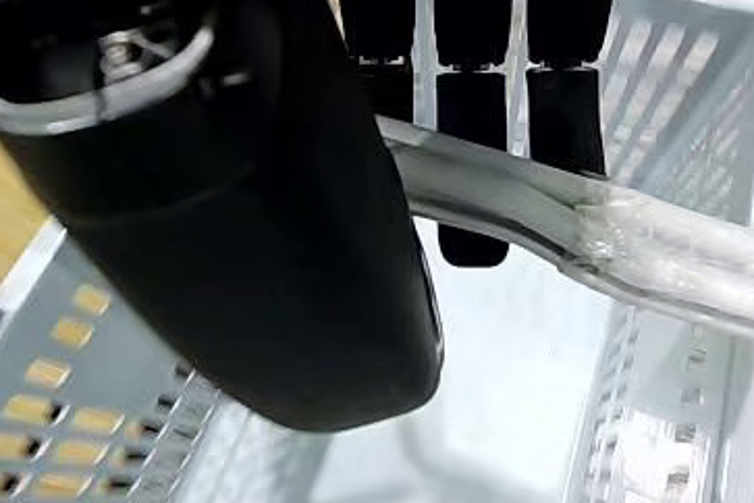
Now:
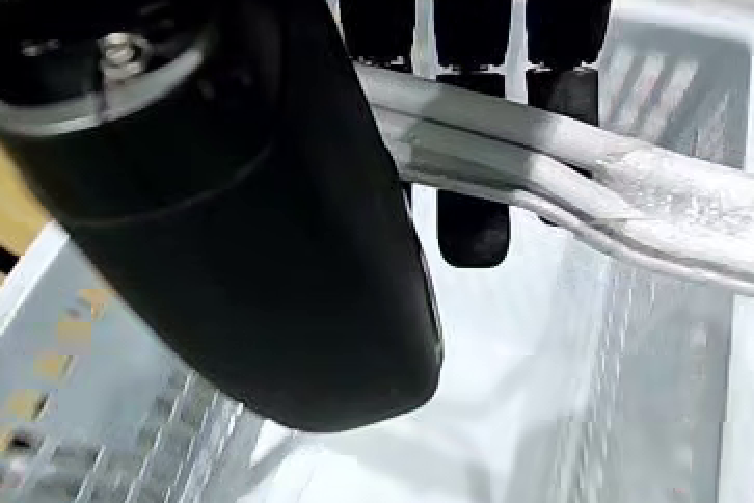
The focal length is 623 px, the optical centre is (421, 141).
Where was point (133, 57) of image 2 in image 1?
on the gripper
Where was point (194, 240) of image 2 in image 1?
on the gripper
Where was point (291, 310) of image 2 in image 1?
on the gripper
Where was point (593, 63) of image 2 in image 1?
on the gripper
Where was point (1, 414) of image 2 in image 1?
hidden
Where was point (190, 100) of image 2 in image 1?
on the gripper
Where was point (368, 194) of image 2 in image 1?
on the gripper
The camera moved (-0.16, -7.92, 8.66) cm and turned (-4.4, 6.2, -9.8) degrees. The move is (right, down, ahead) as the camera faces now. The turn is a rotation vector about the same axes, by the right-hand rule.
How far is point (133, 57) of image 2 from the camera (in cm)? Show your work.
Same point in image 1: it moves with the camera, so can't triangulate
Depth ≈ 5.2 cm
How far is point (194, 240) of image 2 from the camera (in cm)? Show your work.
Same point in image 1: it moves with the camera, so can't triangulate
Depth ≈ 6.0 cm
